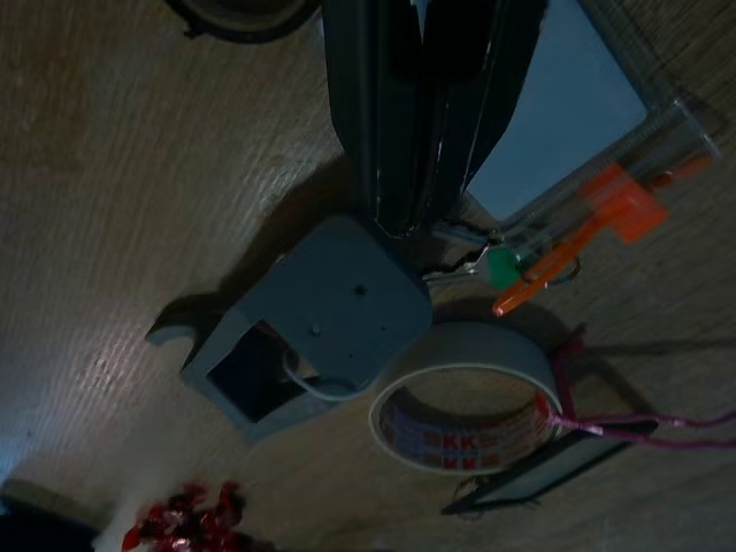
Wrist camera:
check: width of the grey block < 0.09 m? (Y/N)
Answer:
Y
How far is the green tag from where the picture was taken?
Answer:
0.179 m, roughly.
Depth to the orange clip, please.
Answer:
Maybe 0.159 m.
